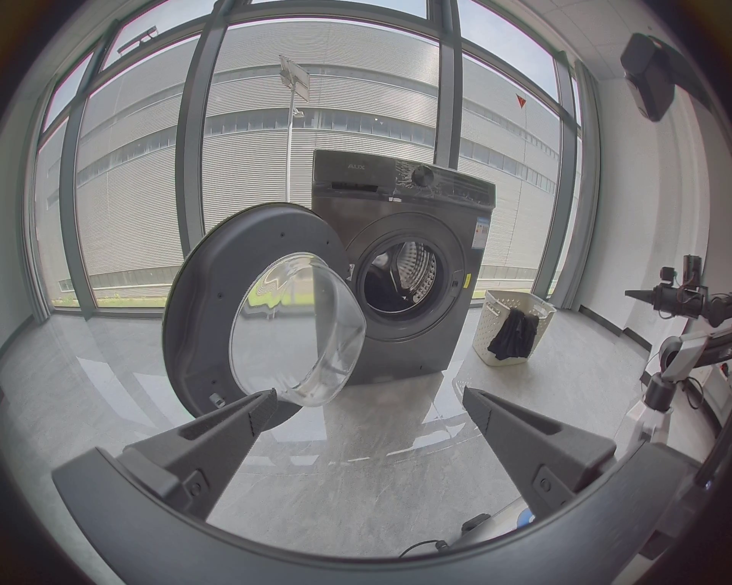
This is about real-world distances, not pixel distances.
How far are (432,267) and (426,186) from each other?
27.6 centimetres

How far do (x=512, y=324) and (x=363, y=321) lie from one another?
726 millimetres

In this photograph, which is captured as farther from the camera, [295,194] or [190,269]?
[295,194]

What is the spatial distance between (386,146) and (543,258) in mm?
1914

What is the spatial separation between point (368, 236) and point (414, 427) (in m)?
0.676

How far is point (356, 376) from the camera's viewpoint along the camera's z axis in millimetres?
760

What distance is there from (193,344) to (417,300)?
70.7 centimetres

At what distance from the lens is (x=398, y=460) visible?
512 millimetres

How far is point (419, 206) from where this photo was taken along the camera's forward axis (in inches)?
20.82

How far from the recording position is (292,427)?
1.934 ft

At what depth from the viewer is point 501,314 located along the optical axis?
0.821m

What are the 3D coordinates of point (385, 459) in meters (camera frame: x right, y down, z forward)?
(0.066, 0.535, 0.515)

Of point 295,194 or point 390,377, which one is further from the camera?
point 295,194

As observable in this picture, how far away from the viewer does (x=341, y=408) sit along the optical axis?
690 millimetres

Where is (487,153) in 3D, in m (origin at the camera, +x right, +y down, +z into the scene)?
(0.866, -0.985, 1.086)

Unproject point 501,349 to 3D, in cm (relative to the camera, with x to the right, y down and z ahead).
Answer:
(63.6, 26.7, 79.7)

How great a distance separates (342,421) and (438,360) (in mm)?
476

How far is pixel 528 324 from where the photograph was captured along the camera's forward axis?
0.752 m

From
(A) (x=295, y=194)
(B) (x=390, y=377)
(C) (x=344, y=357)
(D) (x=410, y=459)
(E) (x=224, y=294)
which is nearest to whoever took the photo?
(E) (x=224, y=294)

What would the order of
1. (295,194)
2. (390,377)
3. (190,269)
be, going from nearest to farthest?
1. (190,269)
2. (390,377)
3. (295,194)

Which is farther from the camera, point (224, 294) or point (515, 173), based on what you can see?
point (515, 173)

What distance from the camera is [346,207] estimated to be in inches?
19.46

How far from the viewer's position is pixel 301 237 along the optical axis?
0.325 metres
